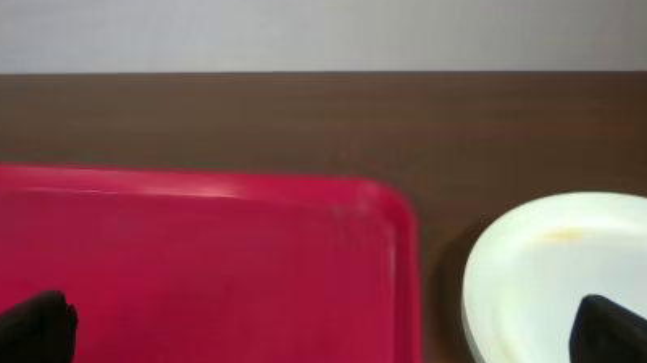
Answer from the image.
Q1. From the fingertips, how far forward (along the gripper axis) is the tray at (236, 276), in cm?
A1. 19.4 cm

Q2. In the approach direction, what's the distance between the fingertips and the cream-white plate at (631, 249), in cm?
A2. 19.6 cm

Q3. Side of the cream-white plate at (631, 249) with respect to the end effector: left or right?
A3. right

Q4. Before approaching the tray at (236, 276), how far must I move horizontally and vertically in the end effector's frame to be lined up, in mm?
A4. 55 mm left, then 156 mm down

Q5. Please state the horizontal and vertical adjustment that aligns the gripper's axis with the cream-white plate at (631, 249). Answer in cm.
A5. 19.6 cm right, then 13.5 cm down

